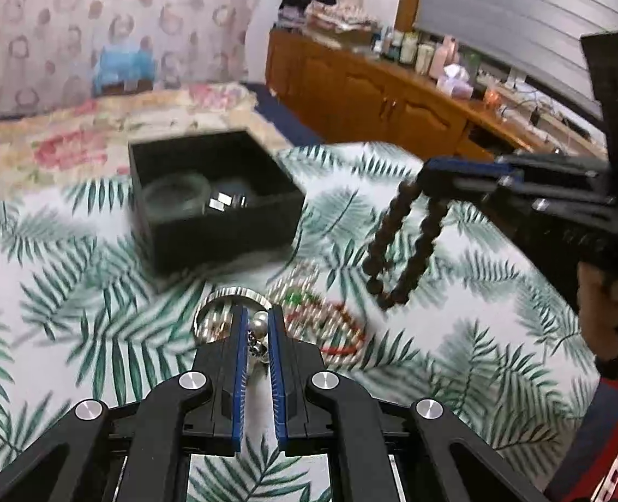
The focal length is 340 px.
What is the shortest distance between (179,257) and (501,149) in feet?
4.30

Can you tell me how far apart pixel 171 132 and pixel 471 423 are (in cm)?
111.9

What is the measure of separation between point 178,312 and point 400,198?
171mm

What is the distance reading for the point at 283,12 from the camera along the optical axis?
5.993 feet

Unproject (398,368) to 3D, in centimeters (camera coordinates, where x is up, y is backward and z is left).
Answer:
(-9.0, -24.1, -7.0)

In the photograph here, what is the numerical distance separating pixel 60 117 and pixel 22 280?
1.18 meters

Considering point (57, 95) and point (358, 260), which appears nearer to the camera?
point (358, 260)

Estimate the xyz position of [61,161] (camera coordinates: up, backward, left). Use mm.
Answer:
(265, -777, 731)

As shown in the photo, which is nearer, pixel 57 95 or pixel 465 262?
pixel 465 262

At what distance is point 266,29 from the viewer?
6.250ft

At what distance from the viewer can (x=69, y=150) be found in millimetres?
829

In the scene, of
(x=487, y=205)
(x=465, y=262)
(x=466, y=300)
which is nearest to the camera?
(x=487, y=205)

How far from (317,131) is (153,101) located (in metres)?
1.00

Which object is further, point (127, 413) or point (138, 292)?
point (138, 292)

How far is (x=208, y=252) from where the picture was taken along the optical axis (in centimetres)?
25.9

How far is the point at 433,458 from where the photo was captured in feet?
0.19

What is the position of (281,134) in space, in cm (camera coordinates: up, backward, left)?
(41.4, -114.4, 9.0)

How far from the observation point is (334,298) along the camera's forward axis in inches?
10.88

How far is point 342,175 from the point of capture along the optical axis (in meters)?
0.42

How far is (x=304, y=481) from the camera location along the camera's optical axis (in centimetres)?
16.8

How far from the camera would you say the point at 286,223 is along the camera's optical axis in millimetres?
286

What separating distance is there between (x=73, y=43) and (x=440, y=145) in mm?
1976

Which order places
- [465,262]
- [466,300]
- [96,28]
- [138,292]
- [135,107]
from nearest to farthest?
[138,292] → [466,300] → [465,262] → [135,107] → [96,28]
